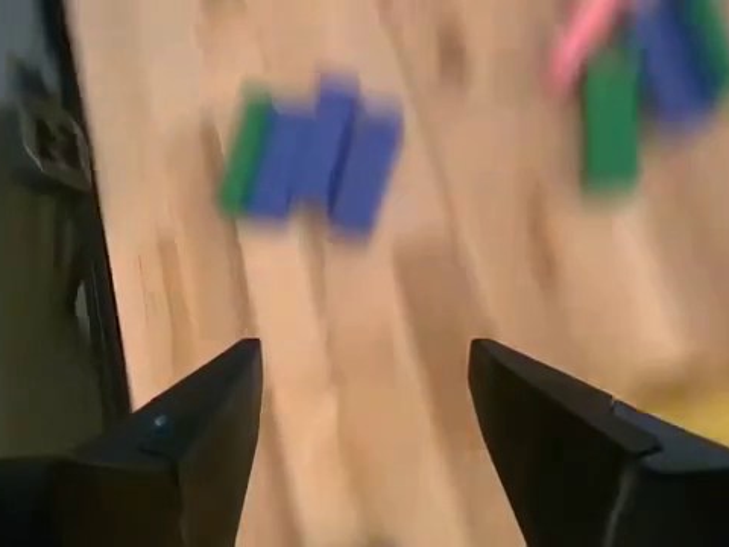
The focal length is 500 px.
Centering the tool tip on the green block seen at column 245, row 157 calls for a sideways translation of 6.2 centimetres left.
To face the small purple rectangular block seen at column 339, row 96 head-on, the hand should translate 0.6 centimetres left and 5.1 centimetres up.
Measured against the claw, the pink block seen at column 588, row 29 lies right.
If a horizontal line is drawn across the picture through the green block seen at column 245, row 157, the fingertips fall below it.
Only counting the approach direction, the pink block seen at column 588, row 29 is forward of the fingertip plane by 18.8 centimetres.
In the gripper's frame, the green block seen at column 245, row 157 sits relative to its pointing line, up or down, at 1.8 centimetres up.
